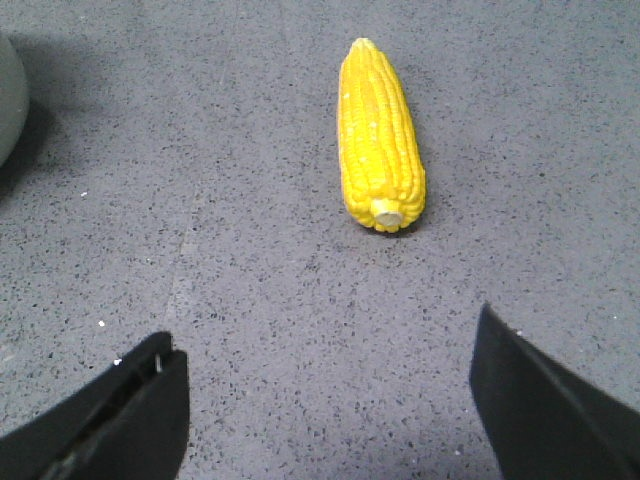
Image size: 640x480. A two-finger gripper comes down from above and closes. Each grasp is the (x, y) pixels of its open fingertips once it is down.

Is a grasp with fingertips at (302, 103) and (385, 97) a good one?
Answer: No

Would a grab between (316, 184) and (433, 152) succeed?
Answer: Yes

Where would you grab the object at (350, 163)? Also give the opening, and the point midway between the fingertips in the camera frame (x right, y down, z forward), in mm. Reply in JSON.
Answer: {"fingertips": [[322, 130], [420, 124]], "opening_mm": 69, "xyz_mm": [39, -71, 348]}

